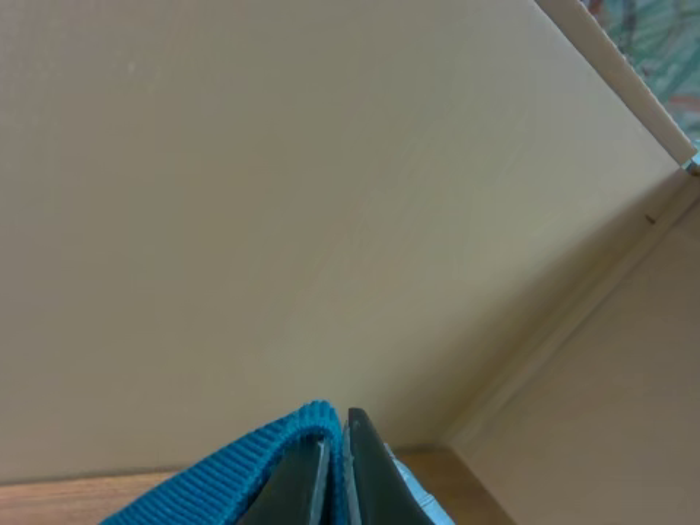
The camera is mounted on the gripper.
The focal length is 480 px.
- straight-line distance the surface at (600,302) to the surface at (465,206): 17 inches
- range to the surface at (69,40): 14 inches
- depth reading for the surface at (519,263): 30 inches
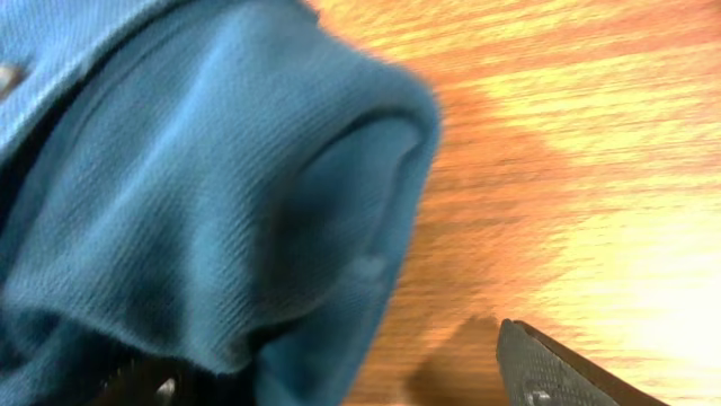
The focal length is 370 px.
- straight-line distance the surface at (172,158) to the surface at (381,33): 4 inches
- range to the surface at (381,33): 6 inches
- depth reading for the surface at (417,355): 4 inches
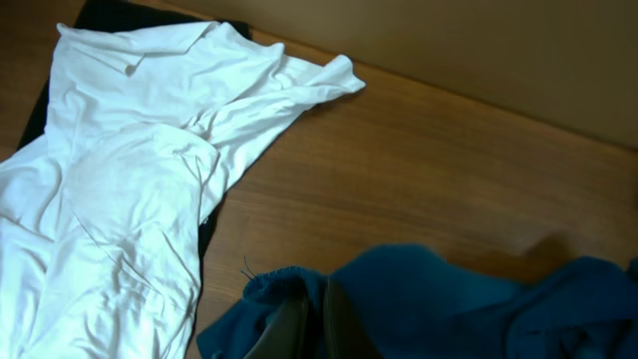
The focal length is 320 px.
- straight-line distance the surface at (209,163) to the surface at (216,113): 3 inches
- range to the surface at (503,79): 18 inches
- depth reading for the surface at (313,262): 16 inches
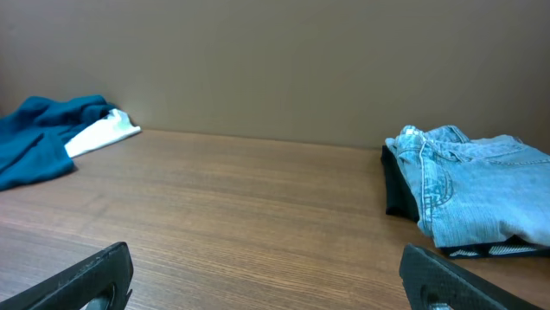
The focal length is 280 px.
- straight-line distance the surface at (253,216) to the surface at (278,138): 11 inches
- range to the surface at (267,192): 18 inches
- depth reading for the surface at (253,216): 16 inches
